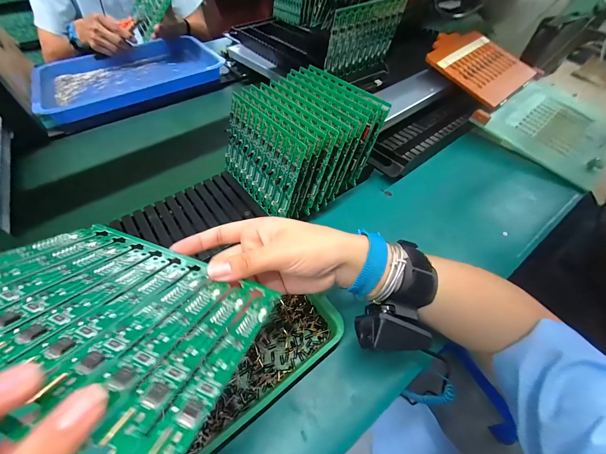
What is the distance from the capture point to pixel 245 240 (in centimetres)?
21.2

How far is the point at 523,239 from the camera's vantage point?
371 millimetres

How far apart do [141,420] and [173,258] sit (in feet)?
0.376

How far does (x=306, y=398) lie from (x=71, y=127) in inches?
28.00

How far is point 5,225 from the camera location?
34.9 centimetres

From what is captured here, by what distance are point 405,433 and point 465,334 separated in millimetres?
224

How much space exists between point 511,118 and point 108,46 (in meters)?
0.994

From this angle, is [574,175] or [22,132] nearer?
[574,175]

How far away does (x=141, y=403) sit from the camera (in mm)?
102

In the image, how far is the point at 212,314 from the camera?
0.502 ft

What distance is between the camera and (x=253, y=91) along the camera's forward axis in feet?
1.208

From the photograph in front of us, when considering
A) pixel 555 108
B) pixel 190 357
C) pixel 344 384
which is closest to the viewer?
pixel 190 357

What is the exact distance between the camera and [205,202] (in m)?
0.373

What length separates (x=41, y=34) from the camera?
82.9 cm

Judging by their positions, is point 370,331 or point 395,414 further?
point 395,414

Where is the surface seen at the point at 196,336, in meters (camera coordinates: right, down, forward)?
(-0.056, 0.058, 0.137)

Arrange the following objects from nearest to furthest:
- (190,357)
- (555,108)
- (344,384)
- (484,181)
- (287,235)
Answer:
(190,357) < (287,235) < (344,384) < (484,181) < (555,108)

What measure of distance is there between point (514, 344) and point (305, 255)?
21.5cm

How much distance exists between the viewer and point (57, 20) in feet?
2.705

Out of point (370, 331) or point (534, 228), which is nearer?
point (370, 331)

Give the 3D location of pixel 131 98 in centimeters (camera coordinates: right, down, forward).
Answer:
(-40.1, -30.0, 60.0)

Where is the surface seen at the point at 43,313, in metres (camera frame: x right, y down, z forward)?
(-0.129, 0.043, 0.128)

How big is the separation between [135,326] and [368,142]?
0.326 metres
